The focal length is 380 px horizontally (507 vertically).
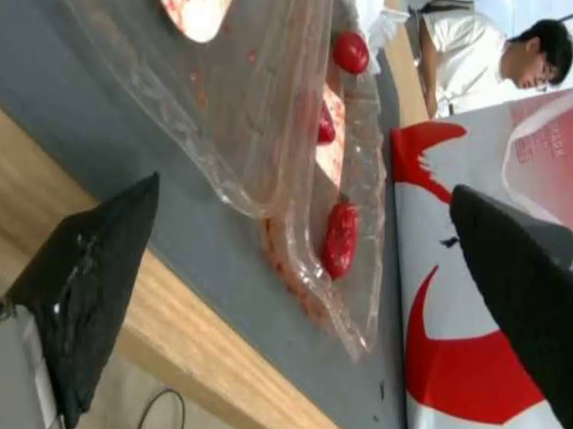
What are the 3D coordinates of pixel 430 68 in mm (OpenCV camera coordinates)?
(777, -593, 2052)

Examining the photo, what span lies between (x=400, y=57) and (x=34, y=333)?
66.7 centimetres

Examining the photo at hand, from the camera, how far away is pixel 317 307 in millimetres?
219

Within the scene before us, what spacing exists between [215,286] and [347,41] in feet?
0.63

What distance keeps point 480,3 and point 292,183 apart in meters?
3.41

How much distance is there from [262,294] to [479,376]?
234mm

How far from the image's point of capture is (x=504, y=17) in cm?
304.3

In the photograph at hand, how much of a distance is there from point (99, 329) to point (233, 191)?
0.08 metres

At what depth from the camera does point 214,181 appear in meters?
0.16

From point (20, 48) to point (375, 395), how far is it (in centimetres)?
28.5

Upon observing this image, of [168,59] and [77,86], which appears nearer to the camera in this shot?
[77,86]

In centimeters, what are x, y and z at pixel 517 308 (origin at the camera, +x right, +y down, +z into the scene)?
(5.8, 1.8, 9.8)

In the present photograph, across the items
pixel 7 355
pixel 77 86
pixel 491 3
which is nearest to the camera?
pixel 7 355

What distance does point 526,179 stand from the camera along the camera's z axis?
33.5 cm

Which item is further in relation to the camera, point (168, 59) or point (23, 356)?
point (168, 59)

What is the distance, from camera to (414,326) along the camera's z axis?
377 millimetres

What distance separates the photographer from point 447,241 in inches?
14.79

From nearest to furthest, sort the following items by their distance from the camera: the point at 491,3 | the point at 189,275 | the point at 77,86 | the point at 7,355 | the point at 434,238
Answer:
the point at 7,355 → the point at 77,86 → the point at 189,275 → the point at 434,238 → the point at 491,3

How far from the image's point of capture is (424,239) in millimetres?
397

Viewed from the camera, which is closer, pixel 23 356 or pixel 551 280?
pixel 23 356

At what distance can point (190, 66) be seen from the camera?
15.5cm

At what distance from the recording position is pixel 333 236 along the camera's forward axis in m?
0.22

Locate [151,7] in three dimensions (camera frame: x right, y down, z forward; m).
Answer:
(-0.051, -0.059, 0.140)
